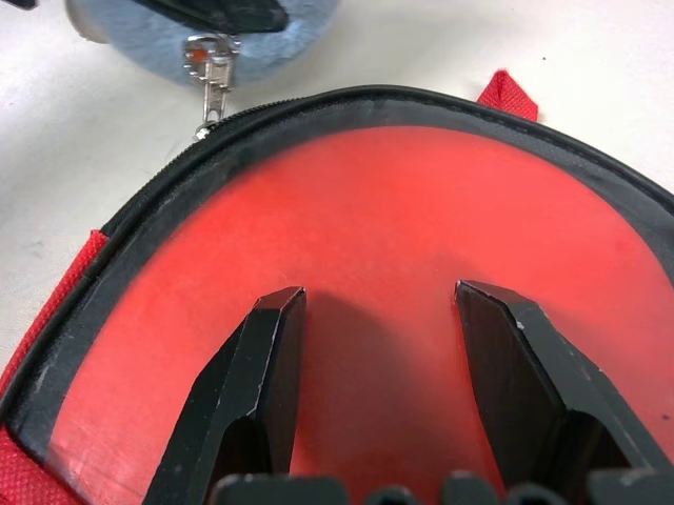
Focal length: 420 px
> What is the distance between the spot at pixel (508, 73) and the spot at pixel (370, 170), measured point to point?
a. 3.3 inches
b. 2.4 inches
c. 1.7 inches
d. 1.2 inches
a.
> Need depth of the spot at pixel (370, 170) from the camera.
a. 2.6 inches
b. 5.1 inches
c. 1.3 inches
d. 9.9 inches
b.
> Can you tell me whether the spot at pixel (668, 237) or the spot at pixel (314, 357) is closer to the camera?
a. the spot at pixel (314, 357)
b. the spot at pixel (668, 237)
a.
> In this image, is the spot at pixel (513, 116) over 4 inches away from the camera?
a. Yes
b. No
a.
